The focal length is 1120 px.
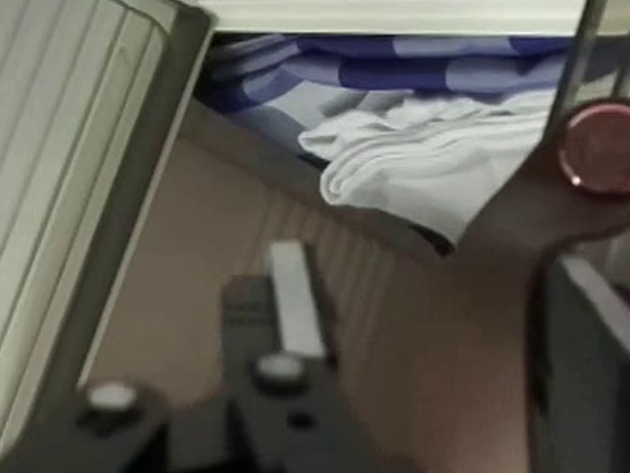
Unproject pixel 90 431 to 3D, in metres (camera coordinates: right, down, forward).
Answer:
(-0.023, 0.020, 0.113)

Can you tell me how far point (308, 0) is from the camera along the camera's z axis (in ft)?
1.127

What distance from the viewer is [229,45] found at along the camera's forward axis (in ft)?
1.307

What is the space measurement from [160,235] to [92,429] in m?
0.337

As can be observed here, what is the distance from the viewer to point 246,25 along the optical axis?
37.5 cm

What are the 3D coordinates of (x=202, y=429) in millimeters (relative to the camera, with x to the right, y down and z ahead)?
(-13, 21, 125)

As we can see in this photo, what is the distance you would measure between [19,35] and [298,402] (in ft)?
0.884

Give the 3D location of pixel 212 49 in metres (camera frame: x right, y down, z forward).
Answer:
(-0.037, -0.068, 0.403)

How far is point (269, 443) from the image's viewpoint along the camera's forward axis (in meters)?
0.114

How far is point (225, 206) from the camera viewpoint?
46.5cm

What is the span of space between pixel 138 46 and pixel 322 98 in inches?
2.79

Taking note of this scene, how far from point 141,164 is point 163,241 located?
2.61 inches

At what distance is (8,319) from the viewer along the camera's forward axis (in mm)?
369

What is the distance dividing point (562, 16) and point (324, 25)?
0.292 feet

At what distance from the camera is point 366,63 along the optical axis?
1.209 ft

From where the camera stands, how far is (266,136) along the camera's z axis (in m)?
0.443

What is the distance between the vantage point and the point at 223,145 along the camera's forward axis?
0.448 meters
